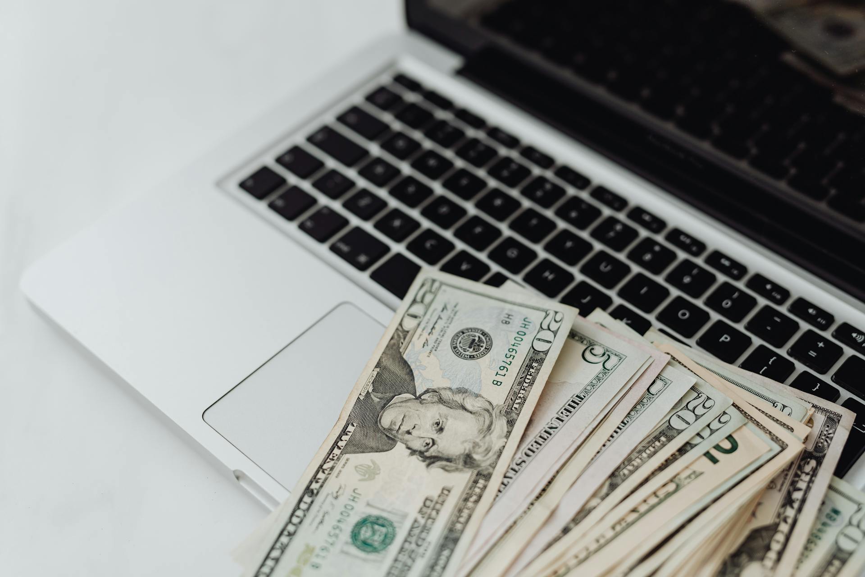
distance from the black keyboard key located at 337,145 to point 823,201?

Roughly 21.8 cm

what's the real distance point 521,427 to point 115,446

Roughly 16.9 cm

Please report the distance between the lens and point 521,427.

Roughly 47.1 cm

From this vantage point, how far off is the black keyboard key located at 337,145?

Roughly 57.2 cm

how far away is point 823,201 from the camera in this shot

Roughly 51.1 cm

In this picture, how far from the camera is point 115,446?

Roughly 50.5 cm

